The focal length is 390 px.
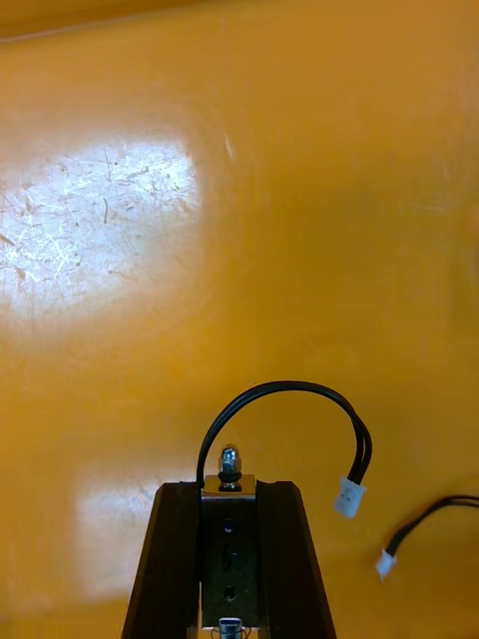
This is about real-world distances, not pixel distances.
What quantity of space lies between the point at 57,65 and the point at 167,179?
0.162 feet

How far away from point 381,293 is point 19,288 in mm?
130

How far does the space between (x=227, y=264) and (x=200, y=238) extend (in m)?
0.013

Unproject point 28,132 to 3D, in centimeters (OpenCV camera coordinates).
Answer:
(-6.7, -5.9, 12.9)

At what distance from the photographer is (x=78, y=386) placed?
14.5 centimetres

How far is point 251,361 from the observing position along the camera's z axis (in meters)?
0.146

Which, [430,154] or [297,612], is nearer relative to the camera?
[297,612]

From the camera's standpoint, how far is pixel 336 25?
0.126 meters

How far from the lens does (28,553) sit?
159 millimetres

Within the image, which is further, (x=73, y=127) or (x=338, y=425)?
(x=338, y=425)

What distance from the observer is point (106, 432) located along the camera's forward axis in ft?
0.490

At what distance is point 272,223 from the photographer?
137 mm

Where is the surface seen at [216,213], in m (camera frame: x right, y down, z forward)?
(-0.005, -0.033, 0.135)

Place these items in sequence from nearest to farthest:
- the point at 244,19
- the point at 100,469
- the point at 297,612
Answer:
the point at 297,612 < the point at 244,19 < the point at 100,469

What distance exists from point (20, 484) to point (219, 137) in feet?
0.494

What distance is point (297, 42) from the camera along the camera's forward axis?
126 millimetres

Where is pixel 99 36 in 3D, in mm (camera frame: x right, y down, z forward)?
(-42, -87, 124)

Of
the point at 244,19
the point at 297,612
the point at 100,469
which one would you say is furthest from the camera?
the point at 100,469

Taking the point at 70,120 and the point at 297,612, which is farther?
the point at 70,120

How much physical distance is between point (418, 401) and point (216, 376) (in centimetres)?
7.9

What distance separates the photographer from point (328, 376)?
14.8 centimetres

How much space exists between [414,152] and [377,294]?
1.97 inches

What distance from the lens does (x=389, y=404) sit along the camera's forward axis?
5.95 inches
